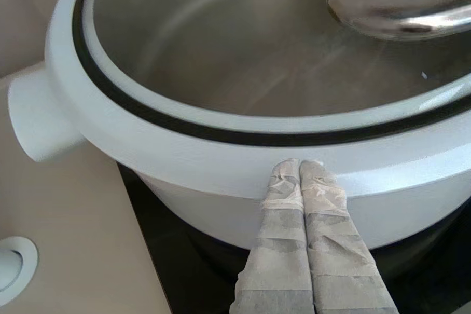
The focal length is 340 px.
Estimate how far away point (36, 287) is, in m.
0.253
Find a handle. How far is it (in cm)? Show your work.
Pixel: (47, 134)
Edges: (16, 77), (59, 154)
Size in the image = √((59 - 16)² + (154 - 77)²) = 88 px
True size ≈ 5.7 cm
Distance from the camera = focal length · true size / size in the image = 340 · 5.7 / 88 = 22.0 cm
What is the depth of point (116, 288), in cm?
24.4
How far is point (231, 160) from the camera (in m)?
0.138
